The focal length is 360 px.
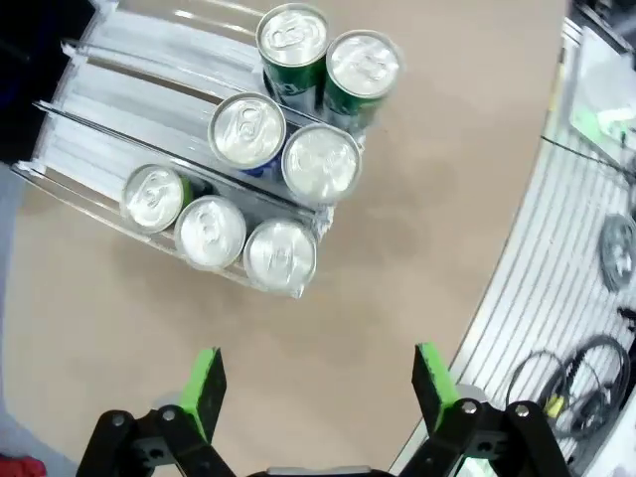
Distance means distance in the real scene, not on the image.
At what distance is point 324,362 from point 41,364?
407 millimetres

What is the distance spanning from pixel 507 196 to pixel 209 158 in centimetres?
33.8

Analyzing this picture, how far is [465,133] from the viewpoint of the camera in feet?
1.207

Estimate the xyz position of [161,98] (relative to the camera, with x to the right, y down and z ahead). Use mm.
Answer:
(-174, -156, 347)

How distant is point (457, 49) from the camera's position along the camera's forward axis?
356mm

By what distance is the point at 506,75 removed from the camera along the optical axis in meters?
0.361

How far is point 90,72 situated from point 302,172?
0.333 meters

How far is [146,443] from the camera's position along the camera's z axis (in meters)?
0.086

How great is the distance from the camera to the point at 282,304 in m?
0.381

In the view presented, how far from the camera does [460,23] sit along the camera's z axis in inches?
13.88

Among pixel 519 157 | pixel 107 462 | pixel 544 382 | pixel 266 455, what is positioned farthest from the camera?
pixel 544 382

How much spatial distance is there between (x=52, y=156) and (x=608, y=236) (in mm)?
891

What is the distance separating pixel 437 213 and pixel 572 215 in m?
0.349

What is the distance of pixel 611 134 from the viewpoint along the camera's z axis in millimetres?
481

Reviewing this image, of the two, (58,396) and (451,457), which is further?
(58,396)

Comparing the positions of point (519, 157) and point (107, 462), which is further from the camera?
point (519, 157)

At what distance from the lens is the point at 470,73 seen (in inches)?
14.18

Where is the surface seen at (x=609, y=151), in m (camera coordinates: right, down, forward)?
(0.543, -0.167, 0.493)

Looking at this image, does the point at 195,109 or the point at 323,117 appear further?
the point at 195,109

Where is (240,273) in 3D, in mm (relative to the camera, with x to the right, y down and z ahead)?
(-83, 35, 375)

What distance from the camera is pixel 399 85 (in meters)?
0.359

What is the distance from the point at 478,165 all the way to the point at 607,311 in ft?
1.616

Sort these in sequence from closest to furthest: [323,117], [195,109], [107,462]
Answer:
[107,462]
[323,117]
[195,109]
